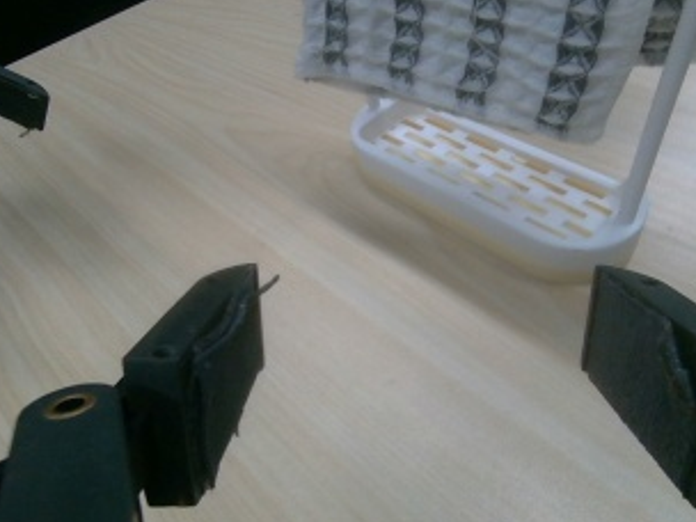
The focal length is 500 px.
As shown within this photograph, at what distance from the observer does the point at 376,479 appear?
18.4cm

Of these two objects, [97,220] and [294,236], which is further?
[97,220]

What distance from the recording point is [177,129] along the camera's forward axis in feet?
1.190

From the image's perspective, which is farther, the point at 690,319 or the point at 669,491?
the point at 669,491

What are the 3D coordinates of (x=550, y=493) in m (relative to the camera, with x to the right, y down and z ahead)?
(0.071, 0.081, 0.169)

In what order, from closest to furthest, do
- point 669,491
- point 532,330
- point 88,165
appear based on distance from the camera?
point 669,491 < point 532,330 < point 88,165

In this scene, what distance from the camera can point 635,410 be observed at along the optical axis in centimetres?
8.0

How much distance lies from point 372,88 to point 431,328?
0.373ft

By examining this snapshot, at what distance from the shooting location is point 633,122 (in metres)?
0.286

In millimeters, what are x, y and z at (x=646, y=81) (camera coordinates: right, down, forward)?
(194, -116, 309)

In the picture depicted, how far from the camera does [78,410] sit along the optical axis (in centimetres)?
6.5

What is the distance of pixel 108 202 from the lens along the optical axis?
321 mm

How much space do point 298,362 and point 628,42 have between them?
175 mm

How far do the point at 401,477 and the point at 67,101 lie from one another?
1.313 feet

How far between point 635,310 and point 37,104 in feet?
0.968

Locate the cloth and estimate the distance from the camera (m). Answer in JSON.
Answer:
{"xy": [488, 42], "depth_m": 0.187}

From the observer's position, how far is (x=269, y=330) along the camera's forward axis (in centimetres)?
23.6

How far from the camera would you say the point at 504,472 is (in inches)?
6.96
